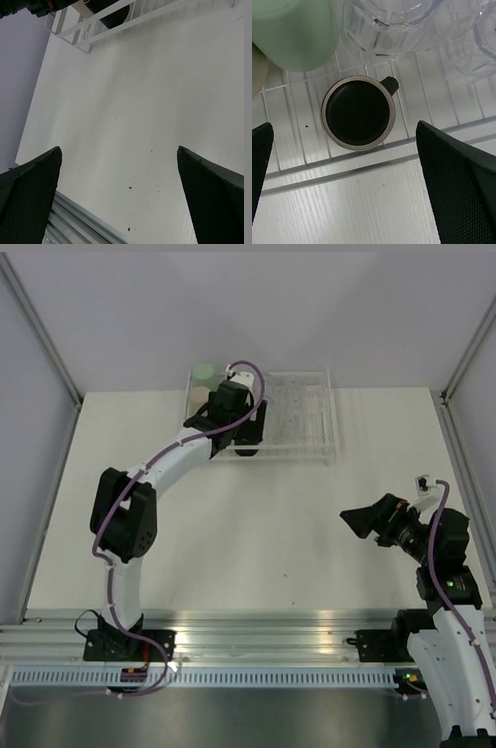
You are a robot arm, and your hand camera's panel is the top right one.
Input: How far off are the gripper fingertips from the small brown cup at (358, 112), in inches? Round it.
Output: 1
Input: What is the depth value of the green tumbler at (283, 6), in inches? Round it.
Output: 6
Input: Is the tool tip left of the green tumbler at (283, 6)? Write 1 for yes and 0 for no.
Output: 0
